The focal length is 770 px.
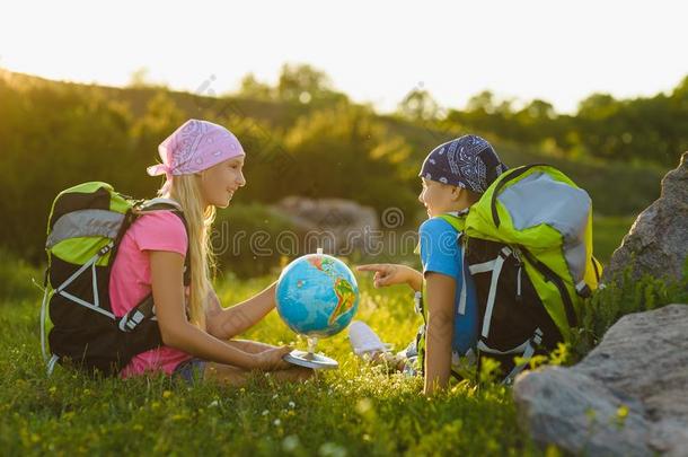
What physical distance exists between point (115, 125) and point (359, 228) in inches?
235

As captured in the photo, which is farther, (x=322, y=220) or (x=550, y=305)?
(x=322, y=220)

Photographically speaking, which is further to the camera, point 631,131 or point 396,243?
point 631,131

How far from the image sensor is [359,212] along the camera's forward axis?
747 inches

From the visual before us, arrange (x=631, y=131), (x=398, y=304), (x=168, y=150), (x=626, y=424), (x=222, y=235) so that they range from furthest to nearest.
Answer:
(x=631, y=131) > (x=222, y=235) > (x=398, y=304) > (x=168, y=150) > (x=626, y=424)

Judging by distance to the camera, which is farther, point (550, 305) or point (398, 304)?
point (398, 304)

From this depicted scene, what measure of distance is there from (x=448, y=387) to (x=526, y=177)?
136 centimetres

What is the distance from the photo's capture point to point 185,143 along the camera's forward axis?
511 centimetres

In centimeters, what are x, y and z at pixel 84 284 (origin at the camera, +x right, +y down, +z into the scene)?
(-162, 35, 478)

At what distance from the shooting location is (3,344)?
6242 mm

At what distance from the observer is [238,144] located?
5.22m

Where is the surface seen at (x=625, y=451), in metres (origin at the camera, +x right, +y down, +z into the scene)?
(1.15, 0.91, 3.14)

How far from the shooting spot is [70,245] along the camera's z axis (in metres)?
4.79

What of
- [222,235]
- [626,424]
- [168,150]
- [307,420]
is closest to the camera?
[626,424]

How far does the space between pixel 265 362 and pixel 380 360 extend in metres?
1.22

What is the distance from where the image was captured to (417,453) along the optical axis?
3.38m

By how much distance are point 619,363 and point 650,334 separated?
0.34 metres

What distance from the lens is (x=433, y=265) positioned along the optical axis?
466 centimetres

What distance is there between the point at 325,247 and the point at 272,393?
1163 centimetres

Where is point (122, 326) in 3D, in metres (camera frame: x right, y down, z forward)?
(-1.39, 0.61, 4.81)

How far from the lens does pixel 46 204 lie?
14180 millimetres

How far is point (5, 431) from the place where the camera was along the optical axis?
12.0 feet

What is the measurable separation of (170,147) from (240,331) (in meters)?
1.52
